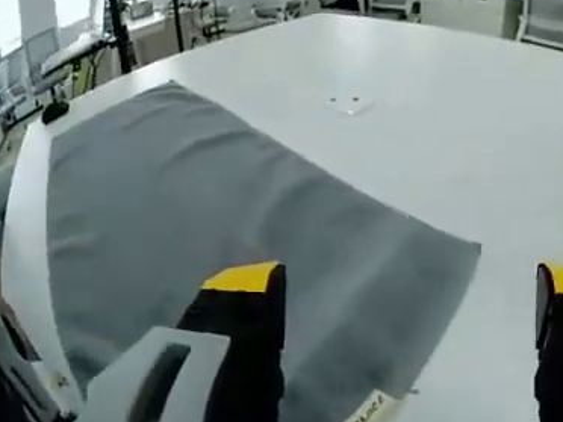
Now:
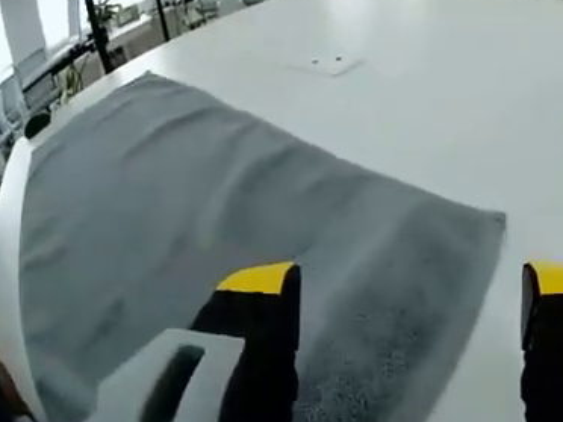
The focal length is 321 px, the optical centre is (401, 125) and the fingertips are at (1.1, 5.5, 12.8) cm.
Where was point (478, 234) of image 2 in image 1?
[459, 259]
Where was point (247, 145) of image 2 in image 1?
[276, 172]
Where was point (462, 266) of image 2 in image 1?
[444, 283]
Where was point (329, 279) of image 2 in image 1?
[342, 287]
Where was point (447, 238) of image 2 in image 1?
[436, 260]
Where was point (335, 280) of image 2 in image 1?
[347, 288]
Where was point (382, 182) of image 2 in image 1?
[388, 211]
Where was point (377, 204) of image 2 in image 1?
[383, 229]
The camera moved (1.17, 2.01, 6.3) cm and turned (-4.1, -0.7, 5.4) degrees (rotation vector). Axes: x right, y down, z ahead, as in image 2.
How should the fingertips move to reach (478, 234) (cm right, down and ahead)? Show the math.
Same point in image 1: (459, 259)
Lens distortion: small
With the camera's turn undone = (459, 259) rotated by (4.1, 0.7, -5.4) degrees = (473, 227)
Disparity in y = 227 − 234 = -7 px, too small to triangulate
Depth by eye ≈ 17.2 cm
Right of the camera ≈ 4.4 cm
Down from the camera ≈ 6.3 cm
Offset = (right, down, depth) − fingertips = (4.4, 6.3, 17.2) − (1.1, 5.5, 12.8) = (3.3, 0.8, 4.4) cm
Would the fingertips close on that exact spot? no
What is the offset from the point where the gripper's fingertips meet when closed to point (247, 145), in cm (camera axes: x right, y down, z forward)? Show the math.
Same point in image 1: (276, 172)
Lens distortion: too large to triangulate
Depth by eye ≈ 26.5 cm
Right of the camera ≈ -13.8 cm
Down from the camera ≈ 1.9 cm
Offset = (right, down, depth) − fingertips = (-13.8, 1.9, 26.5) − (1.1, 5.5, 12.8) = (-14.9, -3.6, 13.7) cm
Would the fingertips close on that exact spot? no
